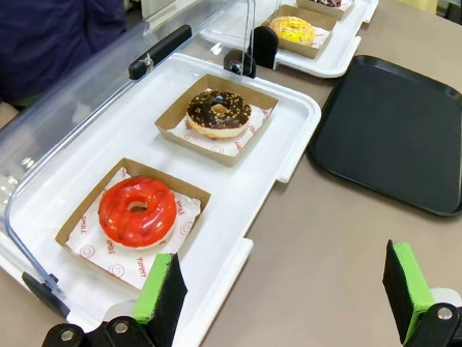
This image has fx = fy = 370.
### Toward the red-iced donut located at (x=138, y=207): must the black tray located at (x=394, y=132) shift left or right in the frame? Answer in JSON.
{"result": "left"}

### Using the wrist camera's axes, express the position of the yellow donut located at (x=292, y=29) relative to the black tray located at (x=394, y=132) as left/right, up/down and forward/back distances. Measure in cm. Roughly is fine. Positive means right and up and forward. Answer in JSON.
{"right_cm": -16, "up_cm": 22, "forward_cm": 14}

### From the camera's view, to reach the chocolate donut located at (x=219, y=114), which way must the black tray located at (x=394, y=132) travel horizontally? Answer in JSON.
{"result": "left"}

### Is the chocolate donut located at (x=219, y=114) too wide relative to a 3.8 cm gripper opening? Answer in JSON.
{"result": true}

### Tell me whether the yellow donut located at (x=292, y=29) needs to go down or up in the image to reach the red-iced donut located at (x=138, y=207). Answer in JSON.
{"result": "down"}

